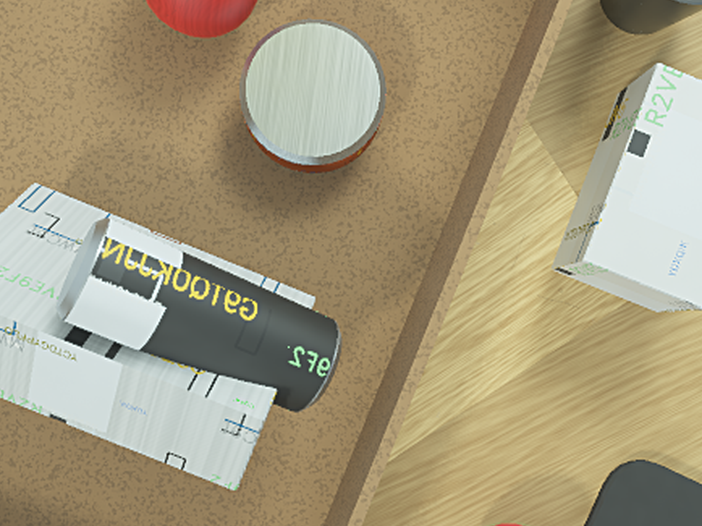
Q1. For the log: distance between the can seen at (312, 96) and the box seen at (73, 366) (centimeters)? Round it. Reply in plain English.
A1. They're about 20 centimetres apart.

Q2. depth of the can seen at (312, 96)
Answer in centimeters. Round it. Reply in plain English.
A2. Around 52 centimetres.

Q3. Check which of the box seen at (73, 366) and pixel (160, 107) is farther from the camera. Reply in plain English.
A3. I'd go with pixel (160, 107).

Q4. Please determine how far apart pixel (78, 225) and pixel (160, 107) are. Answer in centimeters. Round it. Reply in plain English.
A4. 10 centimetres

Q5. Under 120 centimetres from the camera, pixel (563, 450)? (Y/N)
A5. Y

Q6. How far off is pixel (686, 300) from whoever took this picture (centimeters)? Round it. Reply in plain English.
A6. About 49 centimetres from the camera.

